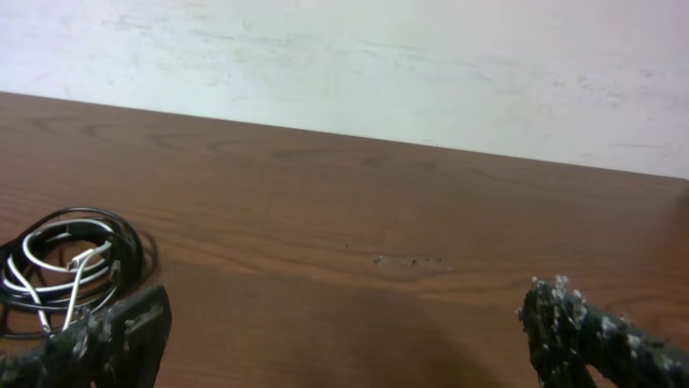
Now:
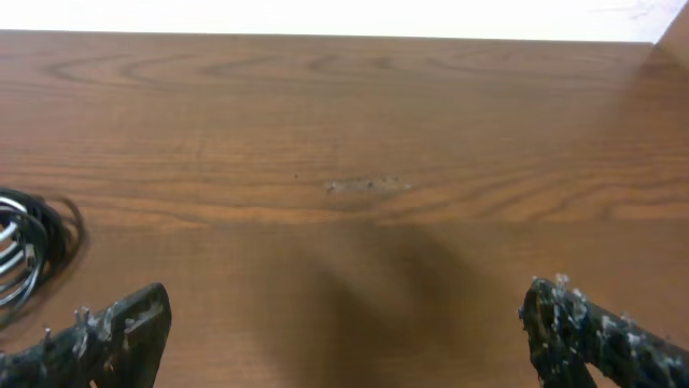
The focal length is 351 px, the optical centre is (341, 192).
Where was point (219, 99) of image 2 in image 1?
[285, 176]
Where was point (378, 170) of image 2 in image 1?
[422, 251]
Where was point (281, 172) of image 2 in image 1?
[333, 240]
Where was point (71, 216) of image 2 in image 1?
[149, 247]
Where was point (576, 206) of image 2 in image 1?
[622, 311]
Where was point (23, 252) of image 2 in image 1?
[108, 267]
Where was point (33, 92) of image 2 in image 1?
[140, 152]
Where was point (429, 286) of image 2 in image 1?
[468, 362]
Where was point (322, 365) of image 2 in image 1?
out of view
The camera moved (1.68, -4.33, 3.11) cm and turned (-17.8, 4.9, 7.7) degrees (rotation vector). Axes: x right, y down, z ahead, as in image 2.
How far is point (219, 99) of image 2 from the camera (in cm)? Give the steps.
Match in image 1: (285, 176)
Lens distortion: small
Without the rotation = (285, 176) rotated by (17.8, -4.9, -7.7) degrees = (239, 71)
Shift in y = 71 - 99 = -28 px
Pixels from centre = 71 - 192 = -121 px
Depth = (focal length × move down - pixels from centre × move ahead) / shift = (351 × (-4.33) - (-121) × 3.11) / (-28) = (-1519.83 - (-376.31)) / (-28) = -1143.52 / (-28) = 40.8 cm
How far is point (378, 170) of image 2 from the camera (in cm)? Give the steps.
Match in image 1: (422, 251)
Lens distortion: small
Without the rotation = (422, 251) rotated by (17.8, -4.9, -7.7) degrees = (391, 132)
Shift in y = 132 - 170 = -38 px
Pixels from centre = 132 - 192 = -60 px
Depth = (focal length × move down - pixels from centre × move ahead) / shift = (351 × (-4.33) - (-60) × 3.11) / (-38) = (-1519.83 - (-186.6)) / (-38) = -1333.23 / (-38) = 35.1 cm
